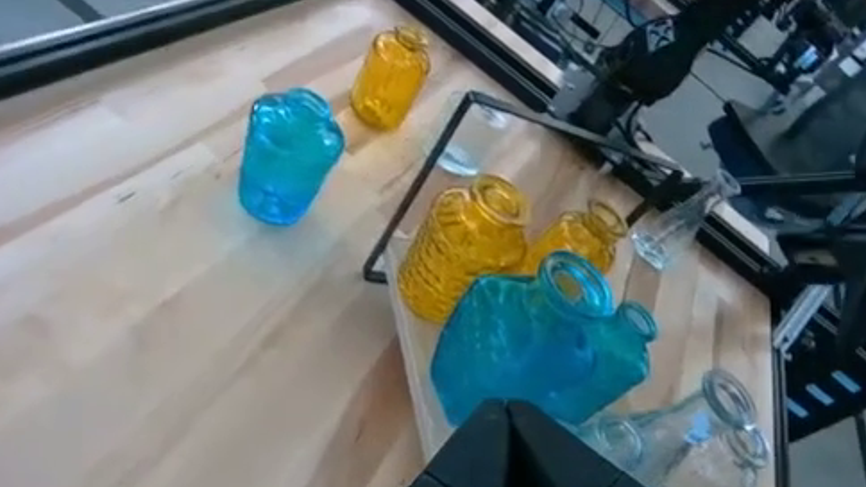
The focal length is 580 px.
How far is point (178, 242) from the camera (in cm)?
41.0
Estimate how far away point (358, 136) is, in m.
0.58
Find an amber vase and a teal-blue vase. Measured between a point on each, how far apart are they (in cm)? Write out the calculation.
Amber vase: pixel (467, 246), depth ≈ 37.3 cm
Teal-blue vase: pixel (294, 144), depth ≈ 40.8 cm
Gap across the image ≈ 14.4 cm
Depth gap = 40.8 - 37.3 = 3.5 cm
Straight-line distance = √(gap across the image² + depth gap²) = √(14.4² + 3.5²) = 14.8 cm
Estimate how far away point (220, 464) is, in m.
0.34
